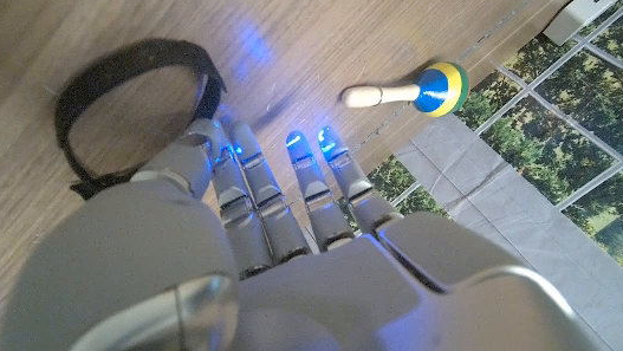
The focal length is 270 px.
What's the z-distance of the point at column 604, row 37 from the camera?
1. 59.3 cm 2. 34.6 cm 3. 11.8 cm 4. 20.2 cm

1

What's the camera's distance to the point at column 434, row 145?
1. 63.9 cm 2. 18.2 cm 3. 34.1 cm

1

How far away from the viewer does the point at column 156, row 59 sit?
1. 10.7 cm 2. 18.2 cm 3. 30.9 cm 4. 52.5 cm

1

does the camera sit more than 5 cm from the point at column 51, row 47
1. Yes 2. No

1

